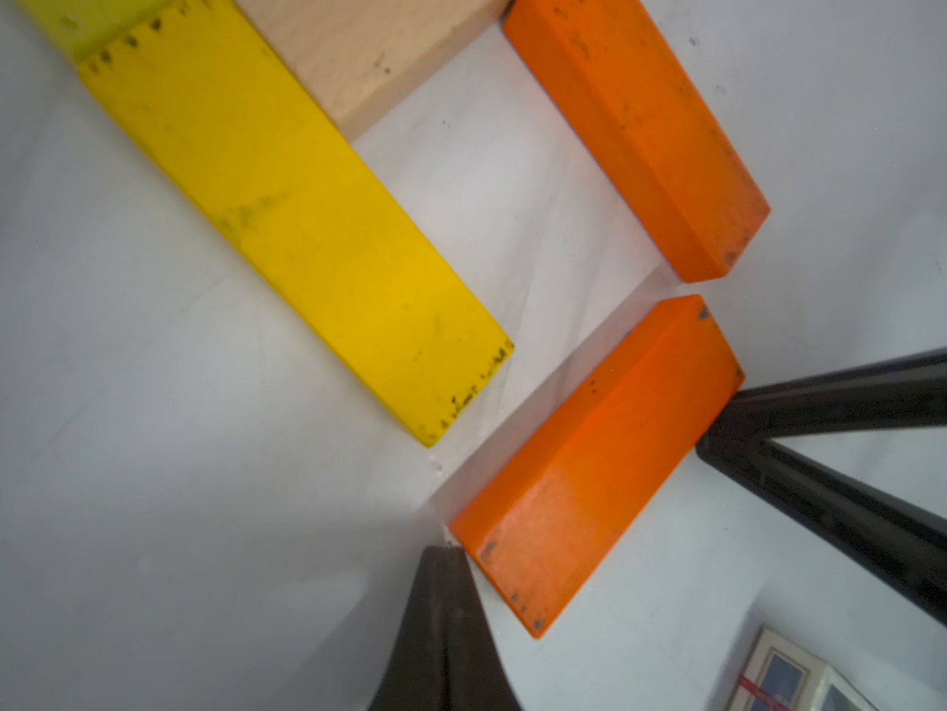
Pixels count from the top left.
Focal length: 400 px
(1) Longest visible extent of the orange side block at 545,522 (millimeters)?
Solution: 85 mm.
